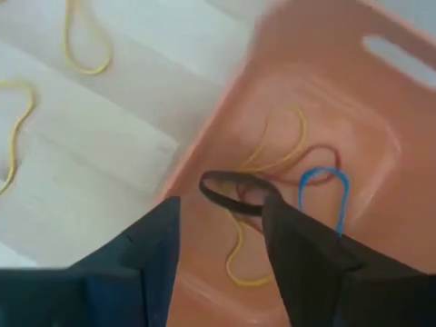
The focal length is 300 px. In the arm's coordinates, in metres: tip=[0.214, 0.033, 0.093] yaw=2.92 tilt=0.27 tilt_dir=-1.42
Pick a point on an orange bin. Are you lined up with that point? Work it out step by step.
Orange bin: pixel (414, 172)
Spot straight below the gripper: (225, 172)
Offset right in the image ≈ 0.120 m
Offset up in the image ≈ 0.003 m
Image right, in the arm's axes = (cos(yaw), sin(yaw)) = (cos(2.92), sin(2.92)) = (-0.976, 0.220)
Image up, in the arm's axes = (-sin(yaw), cos(yaw)) = (-0.220, -0.976)
Move = offset right * image right + offset up * image up = 0.120 * (-0.976, 0.220) + 0.003 * (-0.220, -0.976) = (-0.118, 0.023) m
Goal = tip + move = (0.214, 0.033) + (-0.118, 0.023) = (0.096, 0.056) m
Distance to move = sqrt((-0.118)^2 + 0.023^2) = 0.120 m
Lined up (within 0.02 m)? 0.120 >= 0.02, so no
